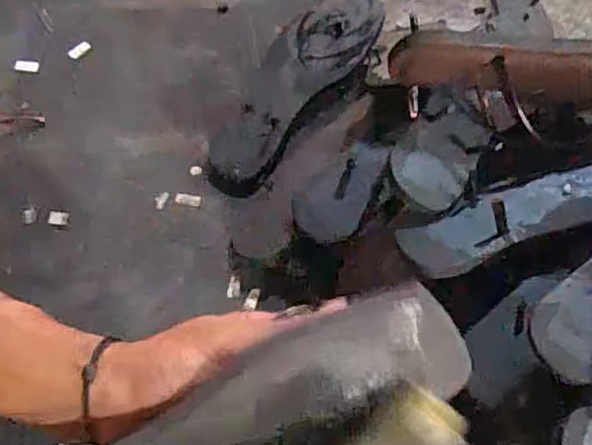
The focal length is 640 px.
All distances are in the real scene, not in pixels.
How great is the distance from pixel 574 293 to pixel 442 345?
151mm

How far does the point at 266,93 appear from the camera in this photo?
2.258 ft

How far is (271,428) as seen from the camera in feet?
1.00

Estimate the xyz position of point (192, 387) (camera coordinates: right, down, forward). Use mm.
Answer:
(-47, 77, 298)

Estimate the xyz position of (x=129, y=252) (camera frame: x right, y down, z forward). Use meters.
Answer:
(-0.160, 0.030, 0.635)

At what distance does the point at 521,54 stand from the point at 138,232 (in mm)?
390

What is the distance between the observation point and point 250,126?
675mm

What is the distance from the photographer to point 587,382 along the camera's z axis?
0.39m

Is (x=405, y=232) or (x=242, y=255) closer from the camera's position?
(x=405, y=232)

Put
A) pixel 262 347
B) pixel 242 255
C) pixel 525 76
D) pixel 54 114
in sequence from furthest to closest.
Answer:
pixel 54 114 → pixel 242 255 → pixel 525 76 → pixel 262 347

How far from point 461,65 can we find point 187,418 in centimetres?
32.6

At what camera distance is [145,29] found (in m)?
0.74

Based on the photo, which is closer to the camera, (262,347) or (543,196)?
(262,347)

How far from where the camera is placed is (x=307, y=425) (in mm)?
305

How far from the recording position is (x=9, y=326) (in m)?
0.33

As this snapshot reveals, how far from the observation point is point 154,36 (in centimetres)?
73.5

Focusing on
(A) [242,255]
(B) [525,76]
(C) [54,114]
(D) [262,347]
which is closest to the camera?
(D) [262,347]

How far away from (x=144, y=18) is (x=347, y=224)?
1.170ft

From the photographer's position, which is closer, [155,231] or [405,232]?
[405,232]

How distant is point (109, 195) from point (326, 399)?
42.2 centimetres

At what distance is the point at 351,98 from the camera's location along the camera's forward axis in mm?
645

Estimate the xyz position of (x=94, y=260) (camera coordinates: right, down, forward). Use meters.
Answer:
(-0.193, 0.038, 0.635)

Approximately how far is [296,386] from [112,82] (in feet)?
1.70
